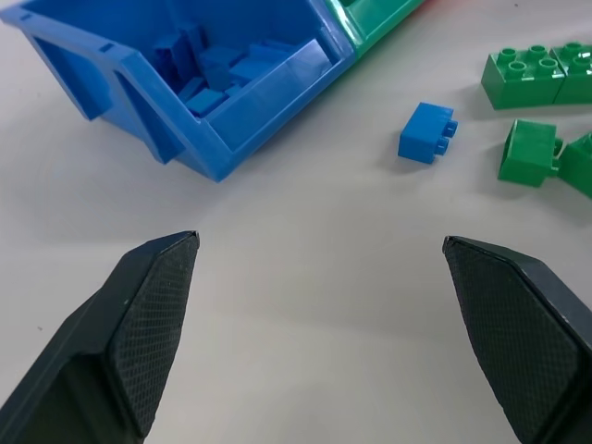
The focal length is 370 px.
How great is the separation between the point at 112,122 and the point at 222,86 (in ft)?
0.28

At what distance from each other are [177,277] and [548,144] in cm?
18.2

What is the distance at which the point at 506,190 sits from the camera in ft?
0.56

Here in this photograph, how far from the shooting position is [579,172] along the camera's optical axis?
16.4 centimetres

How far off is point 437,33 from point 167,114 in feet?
0.70

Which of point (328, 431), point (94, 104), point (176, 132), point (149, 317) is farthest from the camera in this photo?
point (94, 104)

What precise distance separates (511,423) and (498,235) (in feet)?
0.34

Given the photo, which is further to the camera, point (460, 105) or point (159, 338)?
point (460, 105)

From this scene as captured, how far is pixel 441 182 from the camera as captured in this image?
18.1cm

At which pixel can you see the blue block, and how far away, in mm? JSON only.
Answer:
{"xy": [425, 134], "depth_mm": 192}

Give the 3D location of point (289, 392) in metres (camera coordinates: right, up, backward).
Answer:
(-0.002, -0.060, -0.129)

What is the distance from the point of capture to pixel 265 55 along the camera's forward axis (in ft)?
0.78

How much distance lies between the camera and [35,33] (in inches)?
7.91

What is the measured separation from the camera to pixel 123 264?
0.07 metres

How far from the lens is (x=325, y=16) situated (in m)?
0.22

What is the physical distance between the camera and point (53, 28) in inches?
7.64

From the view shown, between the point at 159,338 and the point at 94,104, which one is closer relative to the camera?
the point at 159,338

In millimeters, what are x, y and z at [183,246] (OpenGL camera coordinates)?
(-27, -6, -89)
